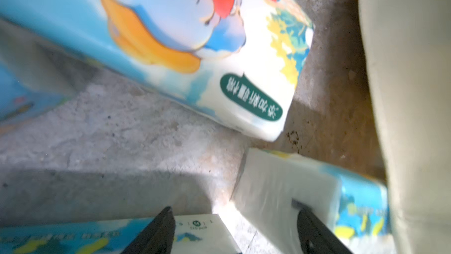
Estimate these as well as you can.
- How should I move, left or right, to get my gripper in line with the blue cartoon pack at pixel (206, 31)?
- left
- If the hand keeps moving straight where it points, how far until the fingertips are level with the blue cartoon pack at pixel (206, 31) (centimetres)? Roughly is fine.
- roughly 3 cm
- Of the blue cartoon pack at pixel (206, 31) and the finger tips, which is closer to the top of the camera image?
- the blue cartoon pack at pixel (206, 31)
